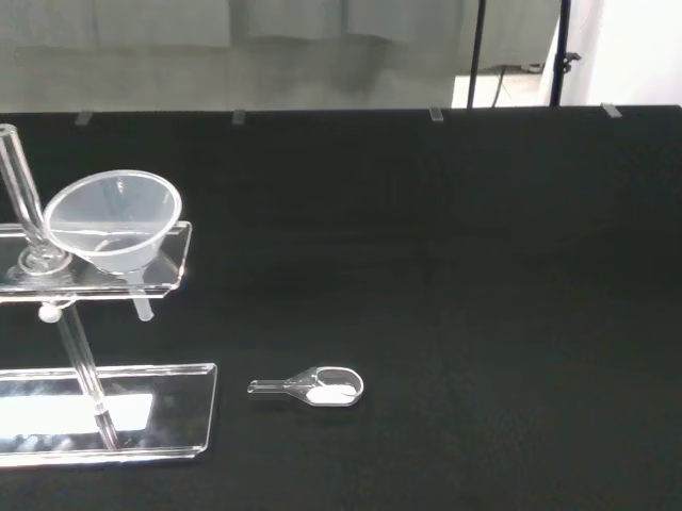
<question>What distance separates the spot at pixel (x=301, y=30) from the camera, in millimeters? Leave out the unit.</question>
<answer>1330</answer>
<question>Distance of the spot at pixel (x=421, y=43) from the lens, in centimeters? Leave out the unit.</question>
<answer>138.5</answer>
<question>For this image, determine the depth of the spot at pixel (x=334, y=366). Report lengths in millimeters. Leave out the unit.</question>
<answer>606</answer>
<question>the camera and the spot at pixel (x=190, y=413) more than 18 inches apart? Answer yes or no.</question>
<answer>Yes.</answer>
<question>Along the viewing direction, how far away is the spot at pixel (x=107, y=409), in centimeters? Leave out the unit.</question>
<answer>58.1</answer>
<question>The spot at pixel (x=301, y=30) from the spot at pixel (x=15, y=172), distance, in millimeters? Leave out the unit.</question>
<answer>1000</answer>
